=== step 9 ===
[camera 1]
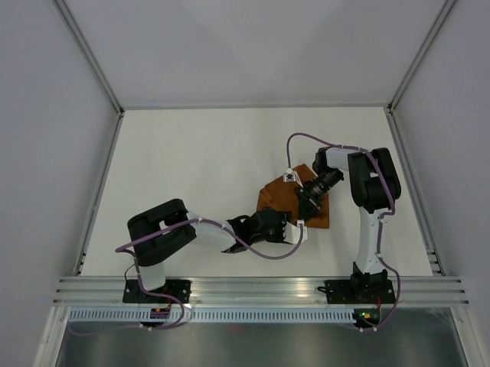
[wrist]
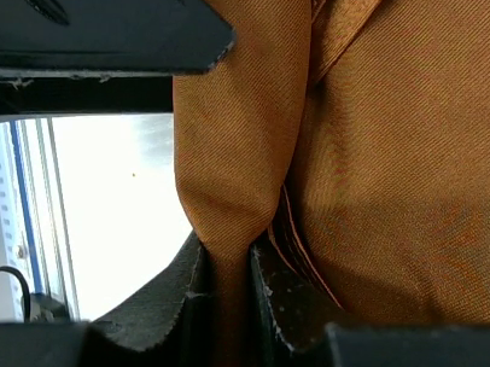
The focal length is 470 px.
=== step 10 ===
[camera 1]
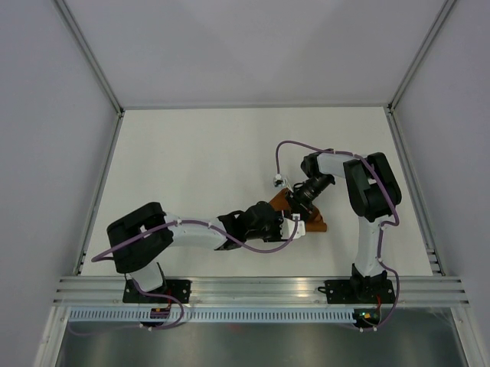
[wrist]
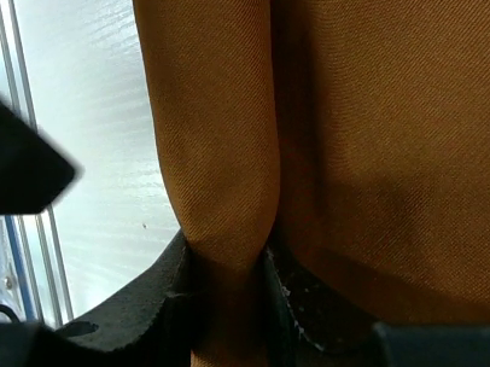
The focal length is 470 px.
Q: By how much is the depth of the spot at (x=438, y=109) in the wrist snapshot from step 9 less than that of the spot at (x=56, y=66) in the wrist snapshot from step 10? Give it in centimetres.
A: 12.1 cm
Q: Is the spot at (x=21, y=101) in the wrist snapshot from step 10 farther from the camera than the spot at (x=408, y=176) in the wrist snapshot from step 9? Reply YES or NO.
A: YES
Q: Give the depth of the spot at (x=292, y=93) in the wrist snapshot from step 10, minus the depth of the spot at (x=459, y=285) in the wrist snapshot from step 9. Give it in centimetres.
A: 2.8 cm
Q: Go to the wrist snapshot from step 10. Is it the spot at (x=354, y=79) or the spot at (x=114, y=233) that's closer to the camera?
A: the spot at (x=354, y=79)
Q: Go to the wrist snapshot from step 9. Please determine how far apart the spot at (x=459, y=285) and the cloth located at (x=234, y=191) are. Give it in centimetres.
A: approximately 5.7 cm
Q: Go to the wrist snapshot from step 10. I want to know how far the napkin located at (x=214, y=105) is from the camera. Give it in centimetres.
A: approximately 11.6 cm
